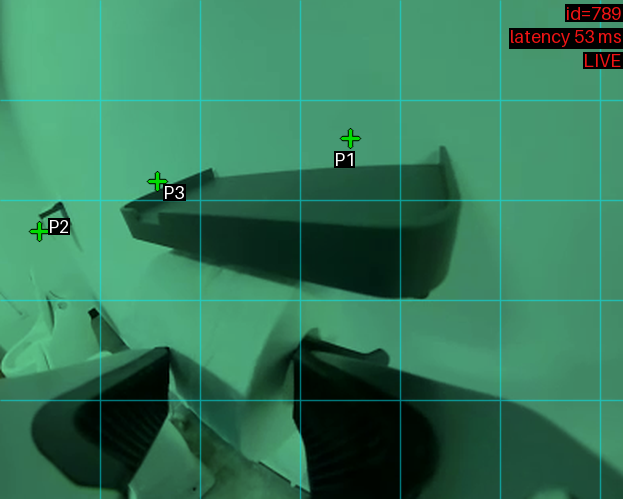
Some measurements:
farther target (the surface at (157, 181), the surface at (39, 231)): surface at (39, 231)
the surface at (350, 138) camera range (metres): 0.140
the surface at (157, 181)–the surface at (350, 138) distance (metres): 0.236
